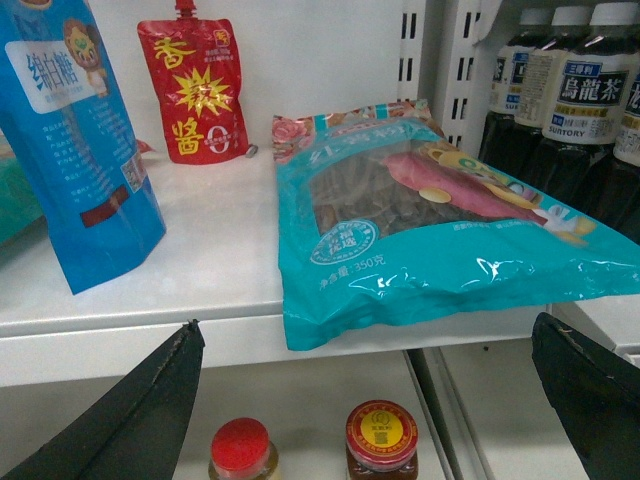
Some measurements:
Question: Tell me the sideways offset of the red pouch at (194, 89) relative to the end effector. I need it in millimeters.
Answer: left by 153 mm

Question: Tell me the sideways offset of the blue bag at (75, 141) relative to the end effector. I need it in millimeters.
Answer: left by 150 mm

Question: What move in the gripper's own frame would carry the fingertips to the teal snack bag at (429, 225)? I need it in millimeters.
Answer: right by 51 mm, down by 37 mm and forward by 134 mm

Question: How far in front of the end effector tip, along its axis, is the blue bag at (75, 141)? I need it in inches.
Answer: around 5.9 in

